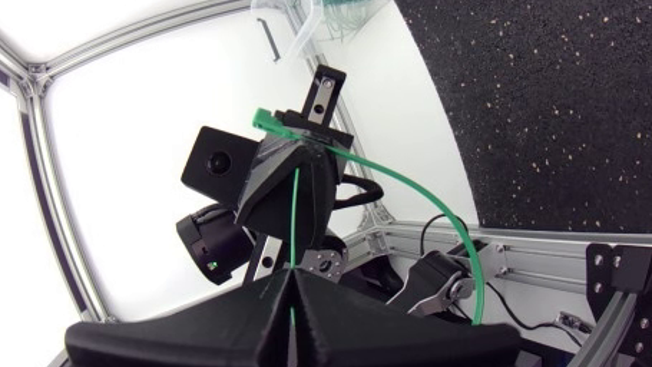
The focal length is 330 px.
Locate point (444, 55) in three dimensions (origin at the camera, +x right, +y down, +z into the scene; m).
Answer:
(0.186, -0.196, 0.451)

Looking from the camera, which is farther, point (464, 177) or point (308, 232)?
point (464, 177)

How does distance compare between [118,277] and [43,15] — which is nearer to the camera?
[43,15]

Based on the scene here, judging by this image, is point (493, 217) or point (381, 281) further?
point (381, 281)

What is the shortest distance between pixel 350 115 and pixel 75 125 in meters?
0.712

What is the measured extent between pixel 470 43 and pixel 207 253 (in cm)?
42.3

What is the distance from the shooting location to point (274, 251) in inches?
7.23

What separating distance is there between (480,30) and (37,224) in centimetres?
92.4

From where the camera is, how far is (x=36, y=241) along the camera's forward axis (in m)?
0.502

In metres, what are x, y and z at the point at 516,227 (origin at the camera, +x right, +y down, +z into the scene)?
(0.297, 0.065, 0.440)

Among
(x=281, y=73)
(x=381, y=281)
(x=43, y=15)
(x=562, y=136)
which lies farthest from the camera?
(x=381, y=281)

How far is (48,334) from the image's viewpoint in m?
0.441

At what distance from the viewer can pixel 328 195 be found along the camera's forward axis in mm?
151

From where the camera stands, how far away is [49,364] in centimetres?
37.8

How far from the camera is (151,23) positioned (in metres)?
0.674

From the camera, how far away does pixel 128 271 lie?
65.6 centimetres

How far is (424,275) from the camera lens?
46.4 centimetres

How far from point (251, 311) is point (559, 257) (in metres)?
0.447

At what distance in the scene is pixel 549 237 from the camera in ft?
1.211

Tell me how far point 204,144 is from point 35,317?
63.0cm

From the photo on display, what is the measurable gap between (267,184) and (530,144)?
0.384 metres

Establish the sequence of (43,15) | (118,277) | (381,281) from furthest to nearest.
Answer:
(381,281)
(118,277)
(43,15)

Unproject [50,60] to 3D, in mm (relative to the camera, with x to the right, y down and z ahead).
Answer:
(-702, -329, 575)
